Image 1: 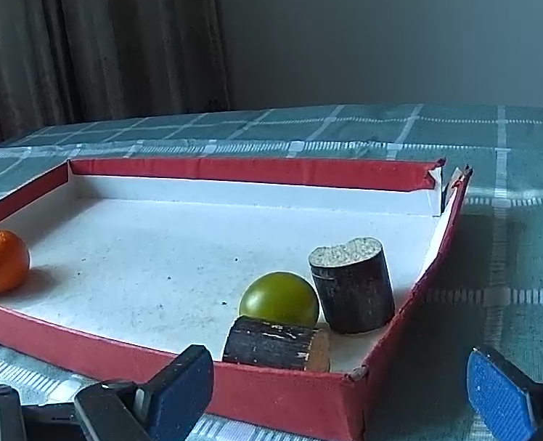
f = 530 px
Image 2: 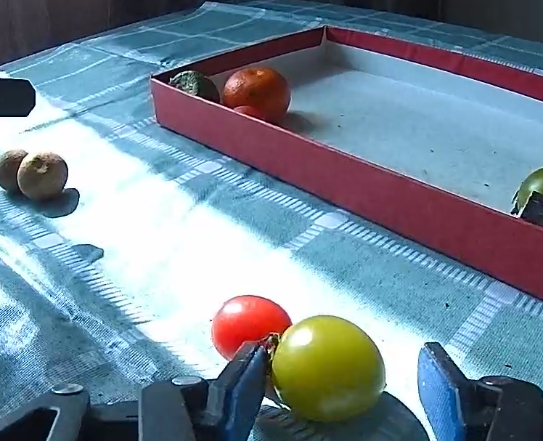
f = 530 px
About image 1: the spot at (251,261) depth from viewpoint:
31.1 centimeters
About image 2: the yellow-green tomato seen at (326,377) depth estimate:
14.6 centimeters
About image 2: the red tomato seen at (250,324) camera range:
17.7 centimeters
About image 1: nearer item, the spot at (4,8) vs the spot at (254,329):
The spot at (254,329)
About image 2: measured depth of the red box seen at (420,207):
22.6 centimeters
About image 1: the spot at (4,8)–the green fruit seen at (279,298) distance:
92.1 centimeters
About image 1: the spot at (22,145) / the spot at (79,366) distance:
49.6 centimeters
